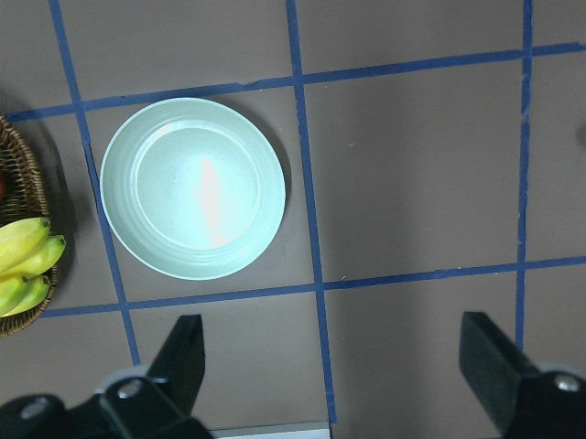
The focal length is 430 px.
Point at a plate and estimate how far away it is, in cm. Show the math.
Location: (192, 182)
Edge pixels: (125, 122), (259, 255)
Size in the image = sqrt((259 - 125)^2 + (255 - 122)^2) = 189 px
Actual size: about 19.7 cm
Distance = focal length * actual size / size in the image = 430 * 19.7 / 189 = 44.8 cm
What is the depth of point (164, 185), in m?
0.473
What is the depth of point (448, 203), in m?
0.484
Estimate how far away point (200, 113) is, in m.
0.446
